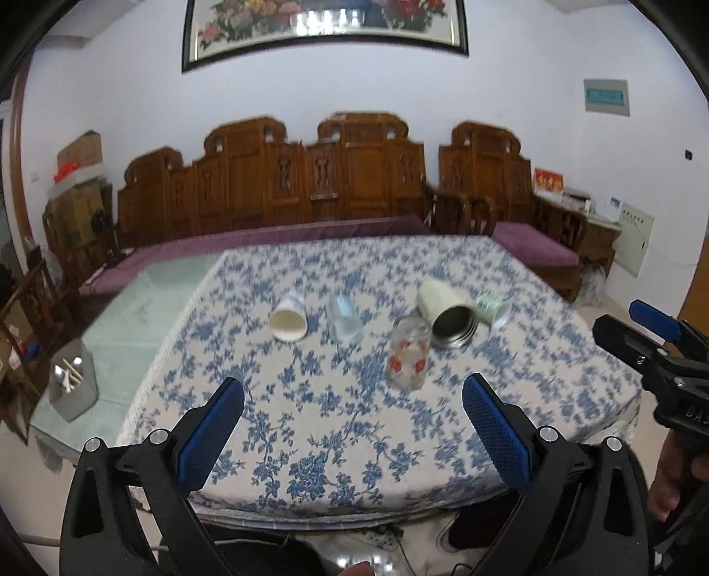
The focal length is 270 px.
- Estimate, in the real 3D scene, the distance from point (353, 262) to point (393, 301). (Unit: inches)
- 8.9 inches
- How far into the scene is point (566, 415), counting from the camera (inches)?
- 12.1 inches
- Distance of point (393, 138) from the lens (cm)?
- 135.6 centimeters
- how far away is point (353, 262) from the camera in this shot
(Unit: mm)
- 773 millimeters
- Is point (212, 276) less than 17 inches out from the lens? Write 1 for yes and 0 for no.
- 0
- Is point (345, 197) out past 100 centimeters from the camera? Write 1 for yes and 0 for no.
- 1
